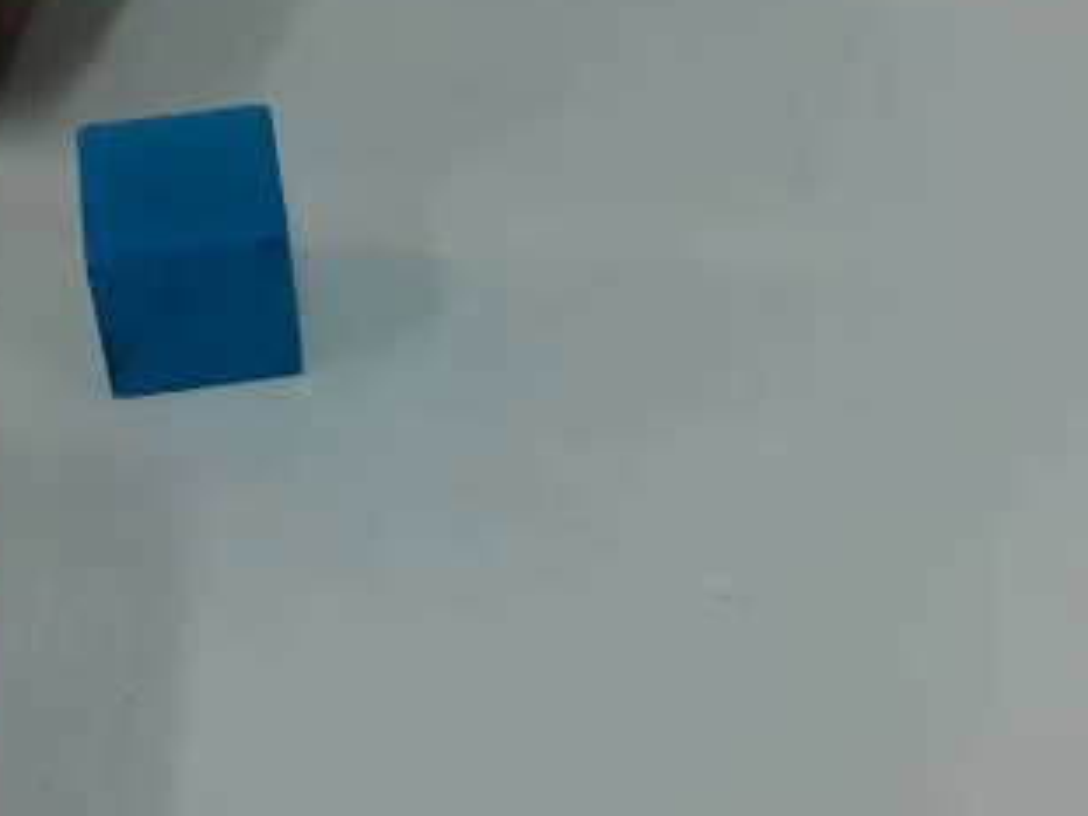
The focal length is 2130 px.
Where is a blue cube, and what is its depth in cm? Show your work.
Pixel: (194, 250)
Edge pixels: (171, 117), (205, 385)
Apparent size = sqrt((205 - 171)**2 + (385 - 117)**2) = 270 px
Actual size ~ 6.6 cm
Distance from the camera = focal length * actual size / apparent size = 2130 * 6.6 / 270 = 52.1 cm
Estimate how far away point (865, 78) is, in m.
0.603
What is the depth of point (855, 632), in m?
0.478
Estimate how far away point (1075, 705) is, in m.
0.463
